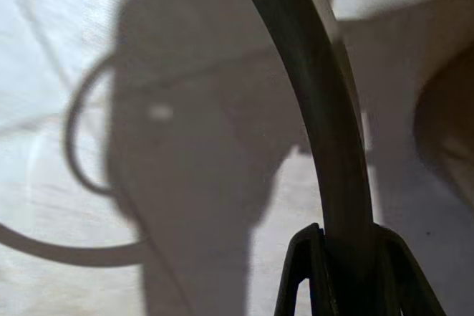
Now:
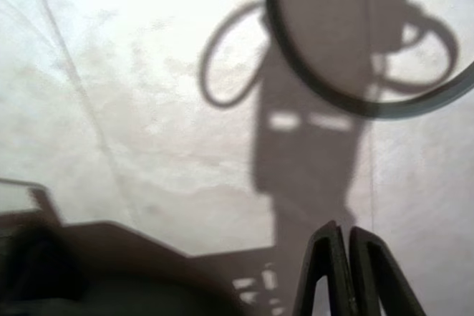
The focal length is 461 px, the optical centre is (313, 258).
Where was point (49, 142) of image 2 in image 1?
out of view
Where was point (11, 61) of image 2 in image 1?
out of view
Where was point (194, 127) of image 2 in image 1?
out of view
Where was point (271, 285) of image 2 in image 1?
out of view
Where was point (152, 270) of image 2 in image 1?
out of view
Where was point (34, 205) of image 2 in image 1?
out of view
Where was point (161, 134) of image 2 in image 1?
out of view
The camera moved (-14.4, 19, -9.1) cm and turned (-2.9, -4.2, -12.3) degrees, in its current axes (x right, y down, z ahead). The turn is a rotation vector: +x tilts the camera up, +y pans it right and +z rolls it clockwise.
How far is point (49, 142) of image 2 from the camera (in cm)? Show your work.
In image 1: out of view, so can't triangulate
Depth ≈ 52.3 cm
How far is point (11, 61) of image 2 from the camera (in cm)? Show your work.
In image 1: out of view, so can't triangulate
Depth ≈ 46.5 cm
